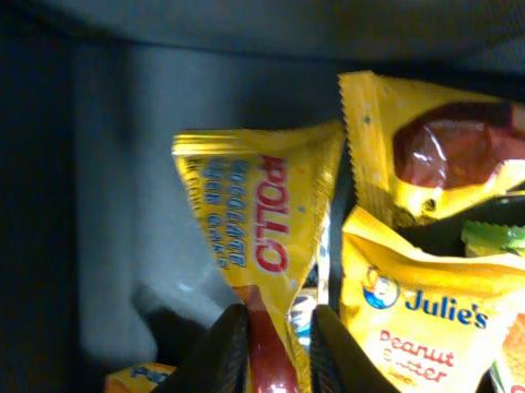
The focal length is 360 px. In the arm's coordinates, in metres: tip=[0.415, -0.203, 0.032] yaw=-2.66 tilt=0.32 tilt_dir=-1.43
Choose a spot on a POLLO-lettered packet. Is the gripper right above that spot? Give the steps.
POLLO-lettered packet: at (253, 218)
Spot straight below the gripper: (273, 322)
Gap right in the picture ~ -0.005 m
Gap up in the picture ~ 0.027 m
Picture right, in the arm's axes = (cos(yaw), sin(yaw)) = (cos(-2.66), sin(-2.66)) = (-0.886, -0.463)
Picture up, in the arm's axes = (-sin(yaw), cos(yaw)) = (0.463, -0.886)
Move = gap right * picture right + gap up * picture up = -0.005 * (-0.886, -0.463) + 0.027 * (0.463, -0.886) = (0.017, -0.022) m
New position = tip + move = (0.415, -0.203) + (0.017, -0.022) = (0.432, -0.225) m
Distance to move = sqrt(0.017**2 + (-0.022)**2) = 0.028 m
Lined up (within 0.02 m)? 0.028 >= 0.02, so no
